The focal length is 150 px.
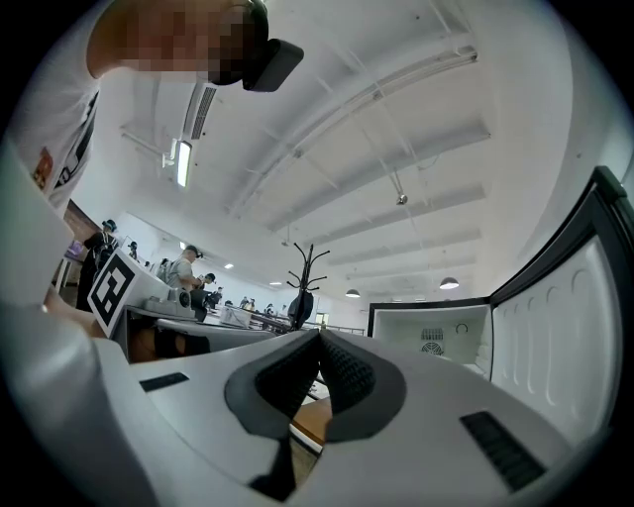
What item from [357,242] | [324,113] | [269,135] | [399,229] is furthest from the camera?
[357,242]

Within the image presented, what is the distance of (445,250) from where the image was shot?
444.1cm

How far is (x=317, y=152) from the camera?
299.0cm

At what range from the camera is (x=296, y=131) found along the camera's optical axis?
247.3 centimetres

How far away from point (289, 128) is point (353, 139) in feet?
4.281

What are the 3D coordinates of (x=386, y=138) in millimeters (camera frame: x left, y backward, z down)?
(-1374, -2384, -2268)

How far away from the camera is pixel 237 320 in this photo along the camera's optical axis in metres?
2.859

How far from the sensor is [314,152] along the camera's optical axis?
2978 mm

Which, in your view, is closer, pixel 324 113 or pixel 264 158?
pixel 324 113

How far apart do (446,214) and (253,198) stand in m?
5.734

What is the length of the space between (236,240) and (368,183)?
5075mm

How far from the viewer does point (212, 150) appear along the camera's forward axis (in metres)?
2.863

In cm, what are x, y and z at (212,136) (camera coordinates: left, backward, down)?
(245.4, -253.5, -272.1)

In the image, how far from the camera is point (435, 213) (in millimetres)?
3619

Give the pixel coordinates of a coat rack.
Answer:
(304, 279)

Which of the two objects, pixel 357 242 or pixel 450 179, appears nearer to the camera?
pixel 450 179

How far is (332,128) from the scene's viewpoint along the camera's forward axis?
234.6 centimetres

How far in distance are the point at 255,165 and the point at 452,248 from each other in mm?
6752
